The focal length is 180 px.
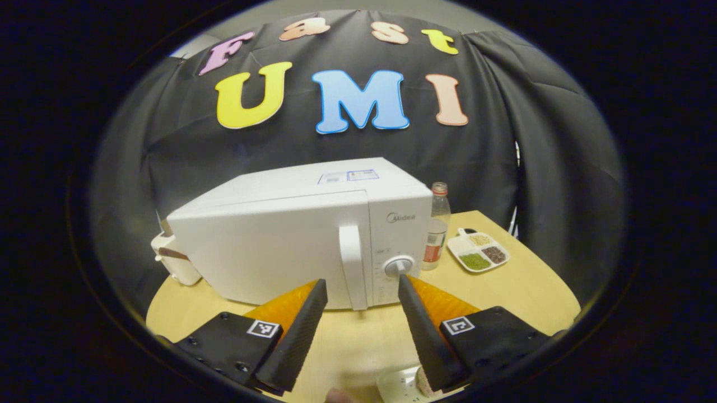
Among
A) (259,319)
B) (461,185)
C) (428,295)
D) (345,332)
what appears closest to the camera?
(259,319)

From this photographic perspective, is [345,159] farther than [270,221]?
Yes

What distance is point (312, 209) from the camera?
19.7 centimetres

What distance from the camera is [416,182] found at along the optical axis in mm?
238

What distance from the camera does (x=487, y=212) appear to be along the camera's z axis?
0.803 meters

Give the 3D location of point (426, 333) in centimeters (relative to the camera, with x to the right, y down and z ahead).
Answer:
(3.4, 7.3, 6.3)

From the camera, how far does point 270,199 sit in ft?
0.689

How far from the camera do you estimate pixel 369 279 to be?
25.0 cm

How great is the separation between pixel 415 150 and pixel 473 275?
585mm

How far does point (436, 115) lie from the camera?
0.641 metres

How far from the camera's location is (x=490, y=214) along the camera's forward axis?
31.76 inches

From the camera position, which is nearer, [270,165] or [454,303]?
[454,303]

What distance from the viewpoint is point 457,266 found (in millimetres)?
391

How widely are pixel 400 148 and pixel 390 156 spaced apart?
5.9 centimetres

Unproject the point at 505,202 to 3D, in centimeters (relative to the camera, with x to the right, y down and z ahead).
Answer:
(84.2, -2.0, 77.3)

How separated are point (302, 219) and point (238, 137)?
0.635 metres

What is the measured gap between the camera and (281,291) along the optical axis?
25.5 cm

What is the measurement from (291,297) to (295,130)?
67.1 centimetres

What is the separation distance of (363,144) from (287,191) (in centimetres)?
51.9

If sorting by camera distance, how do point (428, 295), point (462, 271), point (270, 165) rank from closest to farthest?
1. point (428, 295)
2. point (462, 271)
3. point (270, 165)

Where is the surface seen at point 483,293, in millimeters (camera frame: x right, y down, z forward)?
(280, 224, 284)

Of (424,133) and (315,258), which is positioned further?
(424,133)

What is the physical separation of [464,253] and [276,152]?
2.487ft
